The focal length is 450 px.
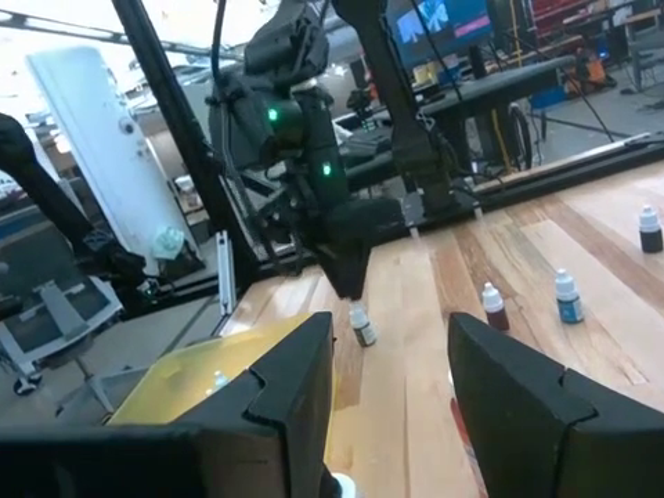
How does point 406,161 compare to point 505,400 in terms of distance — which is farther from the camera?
point 406,161

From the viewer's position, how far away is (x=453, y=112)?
126.0 centimetres

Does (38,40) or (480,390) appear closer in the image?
(480,390)

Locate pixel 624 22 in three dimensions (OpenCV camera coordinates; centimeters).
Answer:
(242.3, -187.2, 360.0)

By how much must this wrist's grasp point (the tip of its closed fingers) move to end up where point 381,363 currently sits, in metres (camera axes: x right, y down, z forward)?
(0.035, 0.094, 0.333)

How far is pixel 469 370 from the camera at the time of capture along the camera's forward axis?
89 mm

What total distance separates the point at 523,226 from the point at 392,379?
35.6 cm

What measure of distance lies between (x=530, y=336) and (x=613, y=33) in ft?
14.188

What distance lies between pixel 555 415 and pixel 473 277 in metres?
0.512

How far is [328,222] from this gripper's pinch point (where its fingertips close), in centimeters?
31.0

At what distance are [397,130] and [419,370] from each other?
387 millimetres

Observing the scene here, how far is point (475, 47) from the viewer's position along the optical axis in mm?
1320

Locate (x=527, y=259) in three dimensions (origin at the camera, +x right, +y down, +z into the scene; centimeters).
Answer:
(24.2, 1.3, 54.5)

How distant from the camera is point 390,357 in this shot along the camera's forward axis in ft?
1.461

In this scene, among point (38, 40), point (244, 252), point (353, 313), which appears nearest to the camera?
point (353, 313)

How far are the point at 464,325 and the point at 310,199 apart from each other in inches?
13.10

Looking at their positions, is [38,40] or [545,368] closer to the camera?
[545,368]

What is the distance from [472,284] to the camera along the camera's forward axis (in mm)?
531

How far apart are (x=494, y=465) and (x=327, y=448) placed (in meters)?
0.302

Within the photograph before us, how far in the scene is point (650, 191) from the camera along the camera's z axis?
60.0cm

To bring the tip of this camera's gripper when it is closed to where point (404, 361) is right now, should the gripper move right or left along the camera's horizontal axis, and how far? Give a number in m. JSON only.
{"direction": "right", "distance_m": 0.056}

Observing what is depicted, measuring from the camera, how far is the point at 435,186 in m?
0.723

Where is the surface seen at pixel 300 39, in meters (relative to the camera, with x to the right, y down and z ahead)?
(-0.028, -0.189, 0.404)

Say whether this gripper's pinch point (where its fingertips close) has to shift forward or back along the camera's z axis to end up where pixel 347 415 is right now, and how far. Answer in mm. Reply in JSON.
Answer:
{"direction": "forward", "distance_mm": 274}

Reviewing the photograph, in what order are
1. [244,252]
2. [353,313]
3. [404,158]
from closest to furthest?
[353,313] < [404,158] < [244,252]

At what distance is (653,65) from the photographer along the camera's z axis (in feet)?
11.854

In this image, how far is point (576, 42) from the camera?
3.661m
